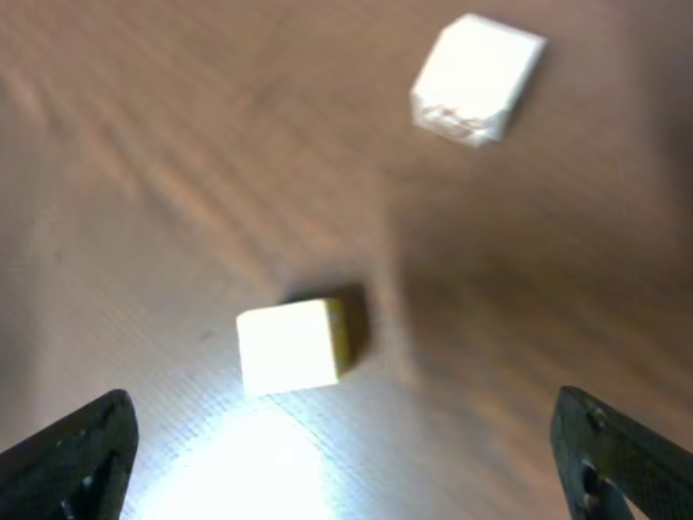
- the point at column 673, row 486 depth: 6 cm
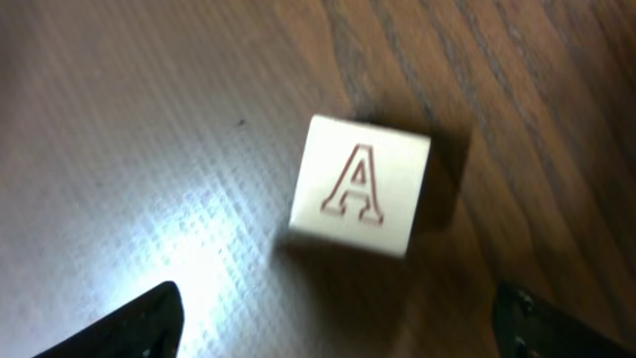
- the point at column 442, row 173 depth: 12 cm
